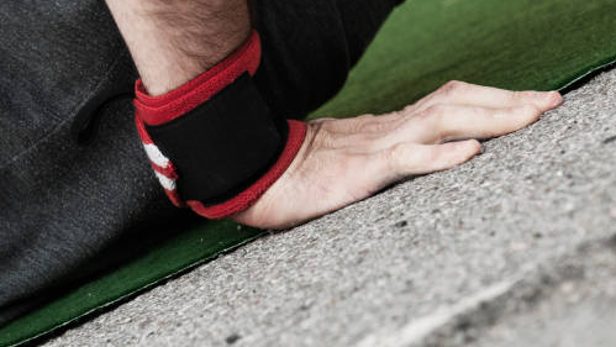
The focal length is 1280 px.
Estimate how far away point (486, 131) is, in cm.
69.1
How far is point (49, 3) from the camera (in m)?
0.738
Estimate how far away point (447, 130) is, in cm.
69.7
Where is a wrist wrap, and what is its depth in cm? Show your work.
Position in the image: (216, 136)
Opposite edges: (179, 205), (258, 37)
Span in the image = √((258 − 179)² + (205 − 37)²) = 186 px
Physical span ≈ 9.8 cm
Depth = focal length × physical span ÷ span in the image = 1280 × 9.8 ÷ 186 = 67.4 cm
